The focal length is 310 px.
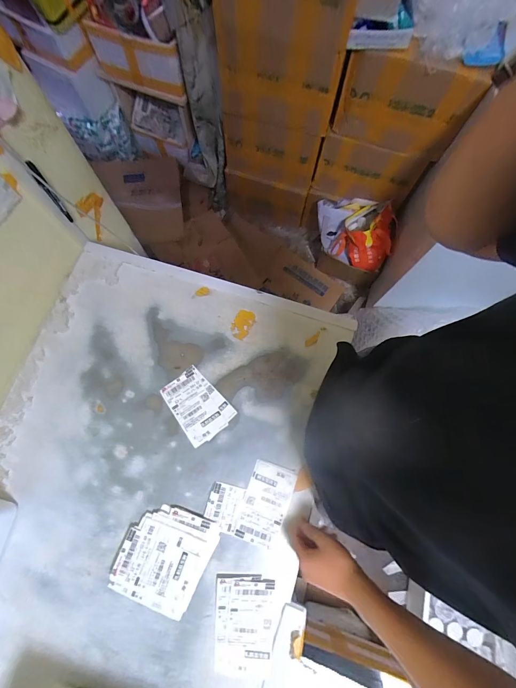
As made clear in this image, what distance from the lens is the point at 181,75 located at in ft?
3.598

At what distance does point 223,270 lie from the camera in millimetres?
1468

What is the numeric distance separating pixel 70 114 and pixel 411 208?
4.949ft

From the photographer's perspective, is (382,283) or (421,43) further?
(382,283)

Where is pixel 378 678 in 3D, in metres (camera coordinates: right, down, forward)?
(0.254, 0.704, 0.652)

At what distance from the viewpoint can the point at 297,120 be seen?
41.84 inches

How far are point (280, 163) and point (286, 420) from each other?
1.053 metres

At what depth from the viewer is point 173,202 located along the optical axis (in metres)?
1.463

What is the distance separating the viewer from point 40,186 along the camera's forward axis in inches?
23.27

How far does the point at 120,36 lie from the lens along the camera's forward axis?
1.055 m

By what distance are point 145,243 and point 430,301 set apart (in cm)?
116.0

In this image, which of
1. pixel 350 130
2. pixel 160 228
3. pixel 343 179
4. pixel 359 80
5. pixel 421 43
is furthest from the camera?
pixel 160 228

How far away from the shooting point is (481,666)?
0.313m

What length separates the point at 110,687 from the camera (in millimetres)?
473

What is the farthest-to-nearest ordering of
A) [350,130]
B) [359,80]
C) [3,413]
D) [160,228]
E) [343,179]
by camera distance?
[160,228]
[343,179]
[350,130]
[359,80]
[3,413]

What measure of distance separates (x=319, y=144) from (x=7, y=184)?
3.106ft

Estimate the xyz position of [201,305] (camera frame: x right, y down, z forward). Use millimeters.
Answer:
(-118, -80, 649)

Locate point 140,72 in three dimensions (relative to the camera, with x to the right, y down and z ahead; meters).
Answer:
(-0.446, -1.029, 1.173)

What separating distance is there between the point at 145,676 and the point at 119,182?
167.9 centimetres

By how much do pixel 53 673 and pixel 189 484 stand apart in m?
0.328

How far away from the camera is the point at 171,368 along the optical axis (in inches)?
24.27

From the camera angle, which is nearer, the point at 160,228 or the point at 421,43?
the point at 421,43
